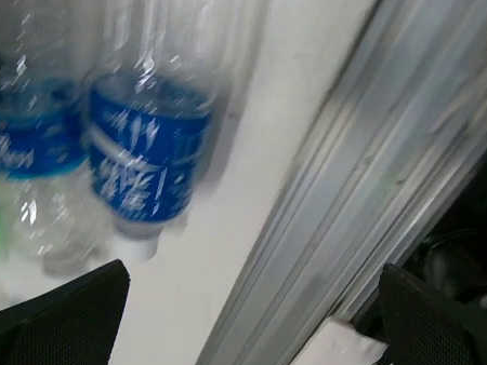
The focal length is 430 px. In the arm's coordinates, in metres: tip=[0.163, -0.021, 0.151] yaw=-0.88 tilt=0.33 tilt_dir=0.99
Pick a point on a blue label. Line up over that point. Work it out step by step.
Blue label: at (145, 154)
Where the gripper would land: (283, 127)
Error right in the picture ≈ -0.067 m
Error up in the picture ≈ 0.005 m, after correcting for the viewing angle (in raw pixels, the point is below the landing spot)
Picture right, in the arm's axes = (cos(yaw), sin(yaw)) = (cos(-0.88), sin(-0.88)) = (0.637, -0.771)
Picture up, in the arm's axes = (-sin(yaw), cos(yaw)) = (0.771, 0.637)
Move = error right × picture right + error up × picture up = -0.067 × (0.637, -0.771) + 0.005 × (0.771, 0.637) = (-0.039, 0.055) m
Target = tip + move = (0.163, -0.021) + (-0.039, 0.055) = (0.124, 0.034) m
Length of the move = √((-0.039)² + 0.055²) = 0.067 m
Lined up to begin with (within 0.02 m)? 0.067 ≥ 0.02, so no
